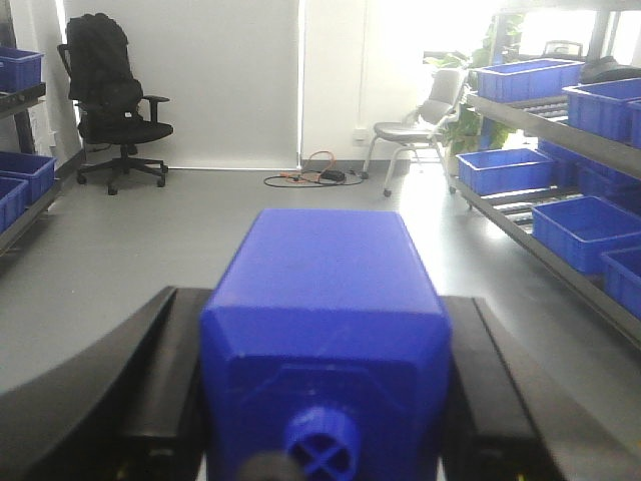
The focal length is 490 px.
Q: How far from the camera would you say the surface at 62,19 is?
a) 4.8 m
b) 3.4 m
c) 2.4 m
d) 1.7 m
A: b)
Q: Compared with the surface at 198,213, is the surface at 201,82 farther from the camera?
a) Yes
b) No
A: a)
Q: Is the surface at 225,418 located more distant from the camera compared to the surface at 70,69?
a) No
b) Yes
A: a)
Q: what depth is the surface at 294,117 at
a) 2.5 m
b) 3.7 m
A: b)
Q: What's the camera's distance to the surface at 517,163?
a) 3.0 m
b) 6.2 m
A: a)
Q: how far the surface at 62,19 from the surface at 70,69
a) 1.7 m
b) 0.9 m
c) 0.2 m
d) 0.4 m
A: d)
